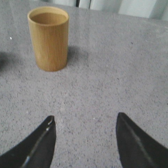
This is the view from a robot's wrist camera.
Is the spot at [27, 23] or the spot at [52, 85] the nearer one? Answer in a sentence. Looking at the spot at [27, 23] and the spot at [52, 85], what sits nearer the lens is the spot at [52, 85].
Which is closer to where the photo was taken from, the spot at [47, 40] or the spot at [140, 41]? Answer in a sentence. Between the spot at [47, 40] and the spot at [140, 41], the one that comes first in depth is the spot at [47, 40].
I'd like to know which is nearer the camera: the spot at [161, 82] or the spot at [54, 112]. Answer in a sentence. From the camera's viewpoint, the closer of the spot at [161, 82] and the spot at [54, 112] is the spot at [54, 112].
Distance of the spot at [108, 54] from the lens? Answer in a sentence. The camera sees the spot at [108, 54] at a depth of 48.9 cm.
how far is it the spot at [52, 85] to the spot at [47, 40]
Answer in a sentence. From the spot at [52, 85] to the spot at [47, 40] it is 10.3 cm.
